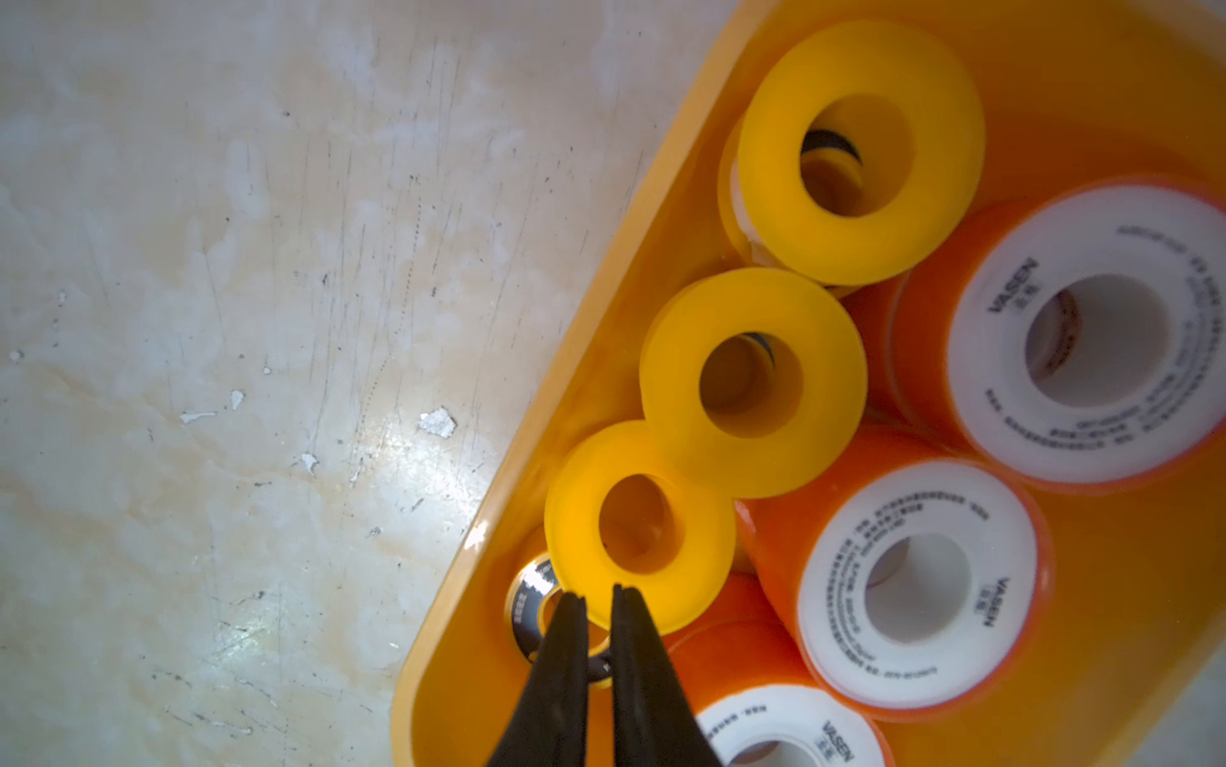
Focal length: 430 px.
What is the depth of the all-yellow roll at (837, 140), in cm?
10.6
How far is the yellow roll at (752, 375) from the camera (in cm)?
11.1
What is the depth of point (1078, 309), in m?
0.12
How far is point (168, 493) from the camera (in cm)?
17.6
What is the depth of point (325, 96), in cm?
15.2
